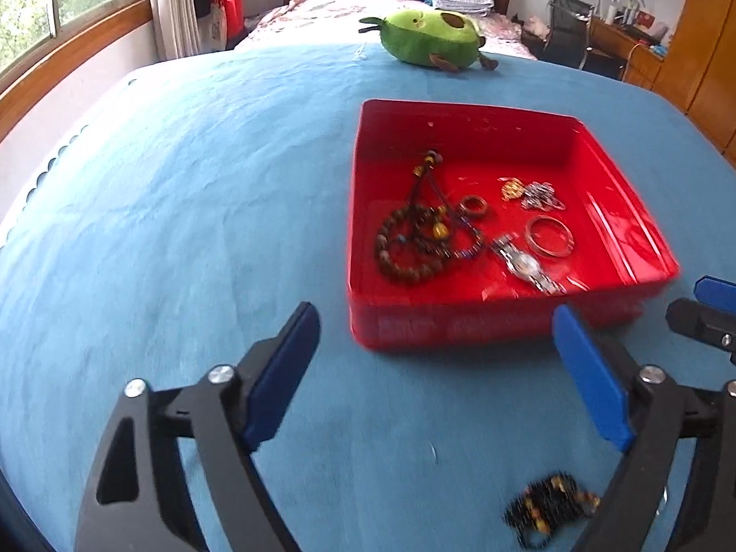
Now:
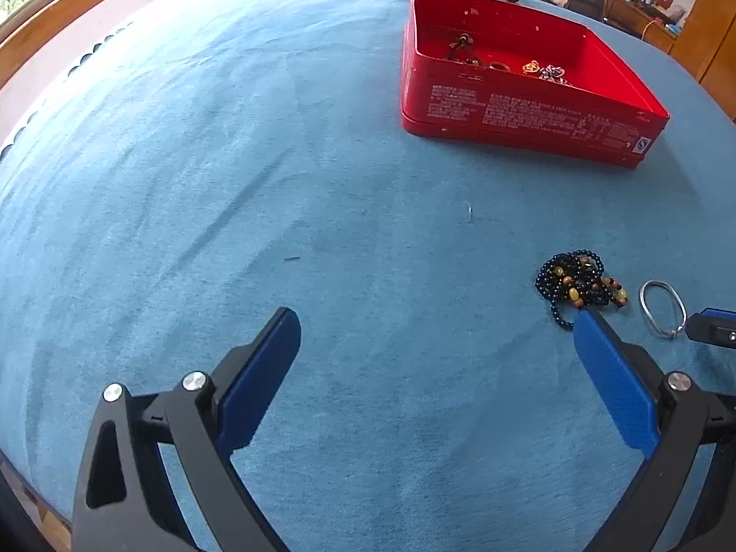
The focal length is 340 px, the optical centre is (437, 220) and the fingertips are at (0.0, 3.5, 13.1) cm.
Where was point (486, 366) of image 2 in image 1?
out of view
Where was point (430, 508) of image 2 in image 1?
out of view
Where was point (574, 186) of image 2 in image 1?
[553, 383]
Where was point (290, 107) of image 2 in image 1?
[229, 317]
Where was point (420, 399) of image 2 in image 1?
out of view
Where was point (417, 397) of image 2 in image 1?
out of view
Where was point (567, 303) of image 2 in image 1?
[535, 531]
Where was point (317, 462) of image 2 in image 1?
out of view
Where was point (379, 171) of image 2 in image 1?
[333, 416]
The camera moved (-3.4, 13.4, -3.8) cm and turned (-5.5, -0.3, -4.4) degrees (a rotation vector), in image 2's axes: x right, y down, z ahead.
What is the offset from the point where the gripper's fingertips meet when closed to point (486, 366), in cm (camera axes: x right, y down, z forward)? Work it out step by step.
Match in image 1: out of view, so can't triangulate
Estimated depth ≈ 16.7 cm
Right of the camera ≈ 2.6 cm
Down from the camera ≈ 7.7 cm
From the fingertips = (right, down, depth) - fingertips = (2.6, 7.7, 16.7) - (0.0, 3.5, 13.1) = (2.6, 4.2, 3.6) cm
Between the fingers? no
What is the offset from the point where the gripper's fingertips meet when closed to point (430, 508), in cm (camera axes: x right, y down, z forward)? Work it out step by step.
Match in image 1: out of view, so can't triangulate
Estimated depth ≈ 11.6 cm
Right of the camera ≈ -0.3 cm
Down from the camera ≈ 13.5 cm
From the fingertips = (right, down, depth) - fingertips = (-0.3, 13.5, 11.6) - (0.0, 3.5, 13.1) = (-0.3, 10.0, -1.5) cm
Between the fingers? no
